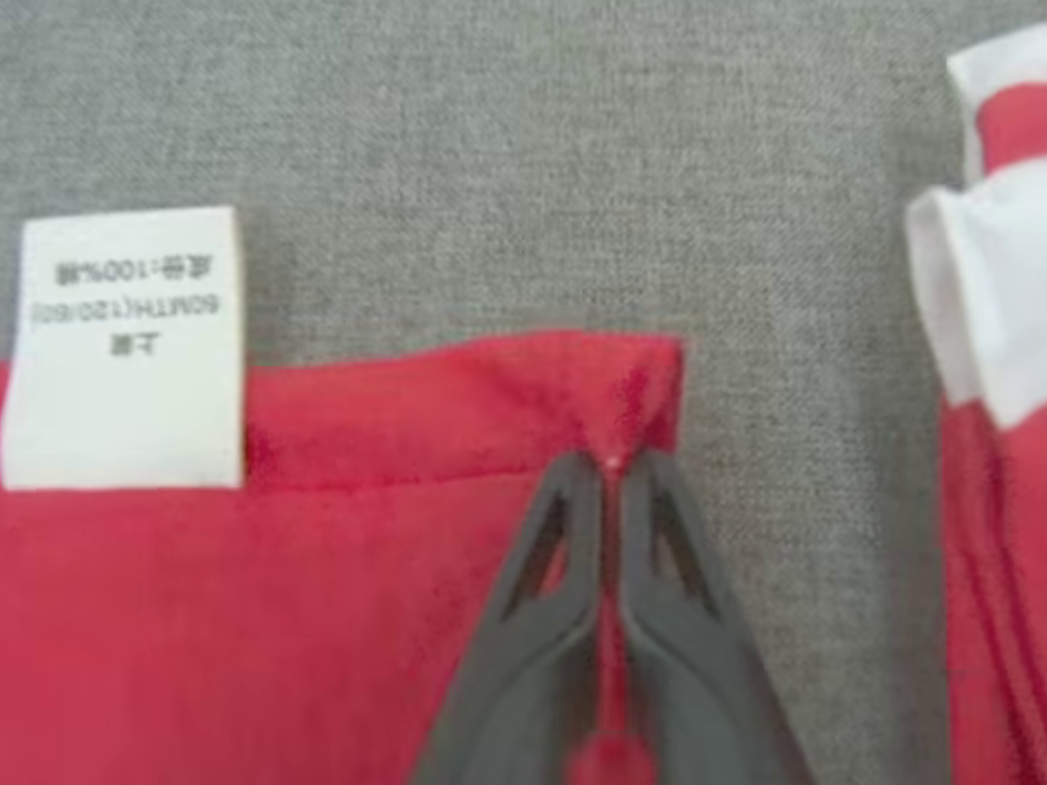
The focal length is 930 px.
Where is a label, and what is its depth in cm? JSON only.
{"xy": [124, 397], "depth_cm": 11.1}
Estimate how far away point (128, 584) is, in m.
0.107
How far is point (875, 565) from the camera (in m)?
0.115
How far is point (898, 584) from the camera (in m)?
0.115
